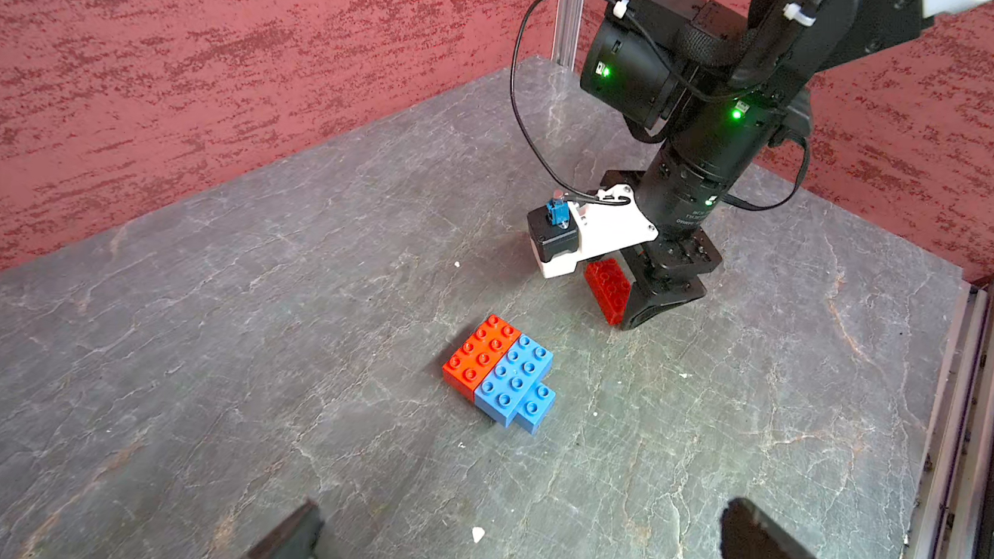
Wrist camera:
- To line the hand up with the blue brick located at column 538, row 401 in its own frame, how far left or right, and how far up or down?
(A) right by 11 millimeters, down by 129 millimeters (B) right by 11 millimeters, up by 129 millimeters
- A
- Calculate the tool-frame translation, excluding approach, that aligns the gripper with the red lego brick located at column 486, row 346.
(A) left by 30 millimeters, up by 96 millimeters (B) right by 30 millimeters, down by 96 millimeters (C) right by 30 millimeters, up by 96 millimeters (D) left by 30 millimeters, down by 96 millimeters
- D
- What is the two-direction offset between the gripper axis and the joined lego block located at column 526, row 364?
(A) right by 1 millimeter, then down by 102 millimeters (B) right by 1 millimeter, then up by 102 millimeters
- A
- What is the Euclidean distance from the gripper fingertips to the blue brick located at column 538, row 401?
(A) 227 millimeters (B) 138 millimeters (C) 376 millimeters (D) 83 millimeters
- A
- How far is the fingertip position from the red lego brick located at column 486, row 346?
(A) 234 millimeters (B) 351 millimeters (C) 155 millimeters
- A
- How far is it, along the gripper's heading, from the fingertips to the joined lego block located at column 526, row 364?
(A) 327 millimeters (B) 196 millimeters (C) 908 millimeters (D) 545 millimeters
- B
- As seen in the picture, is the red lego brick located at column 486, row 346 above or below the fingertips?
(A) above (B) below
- A
